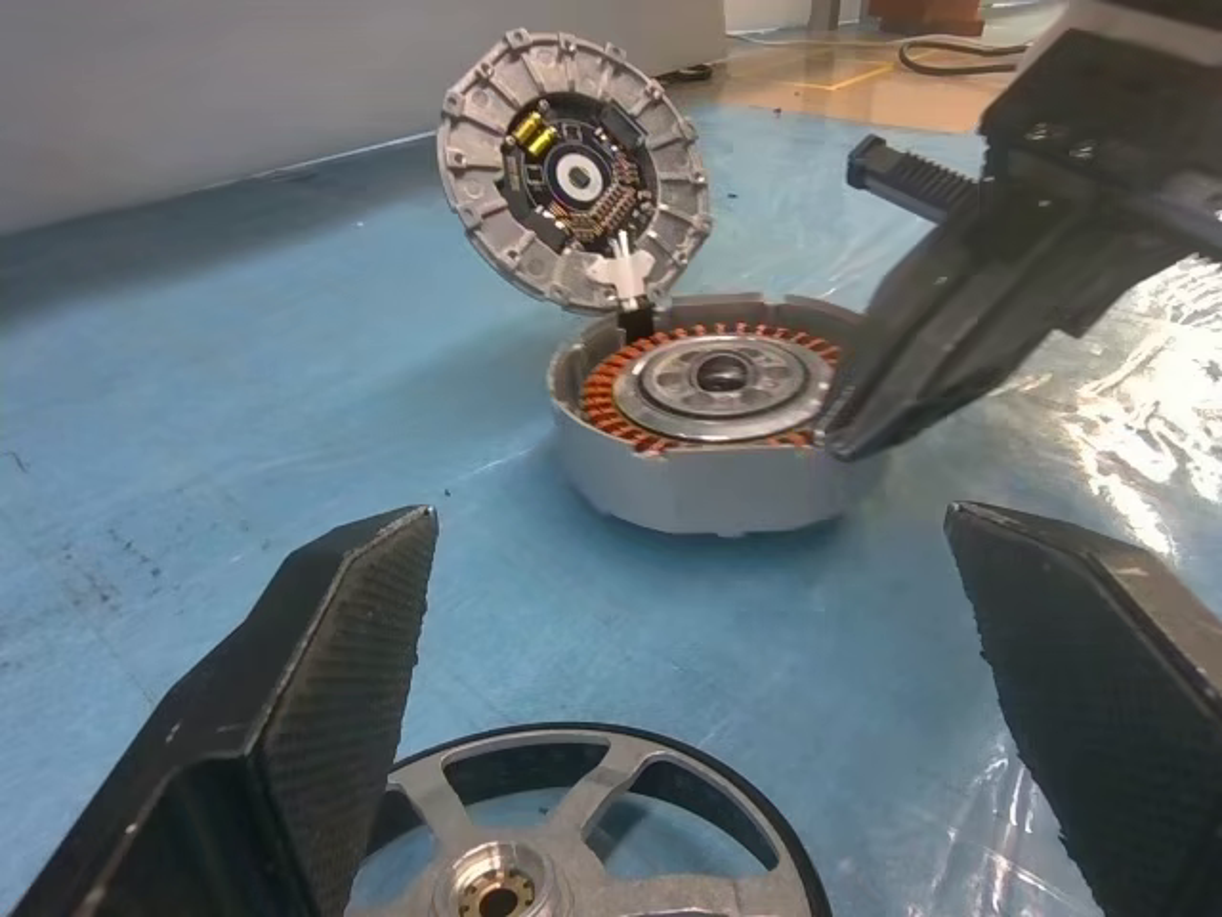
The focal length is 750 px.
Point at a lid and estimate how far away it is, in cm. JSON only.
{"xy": [575, 180], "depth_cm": 22.9}
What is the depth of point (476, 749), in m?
0.135
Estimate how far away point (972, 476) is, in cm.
22.0
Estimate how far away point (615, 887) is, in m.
0.101
